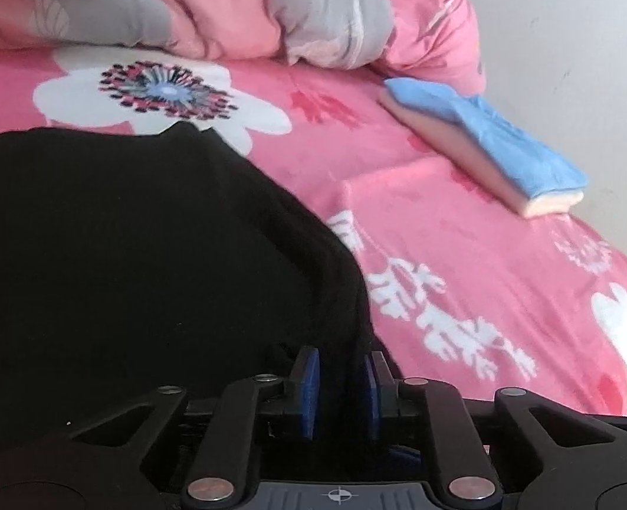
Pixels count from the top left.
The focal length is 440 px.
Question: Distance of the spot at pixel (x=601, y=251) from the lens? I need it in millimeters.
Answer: approx. 562mm

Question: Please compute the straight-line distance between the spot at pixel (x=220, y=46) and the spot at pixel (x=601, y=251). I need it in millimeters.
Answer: approx. 593mm

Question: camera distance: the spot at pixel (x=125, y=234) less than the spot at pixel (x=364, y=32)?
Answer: yes

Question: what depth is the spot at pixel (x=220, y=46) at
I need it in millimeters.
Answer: approx. 451mm

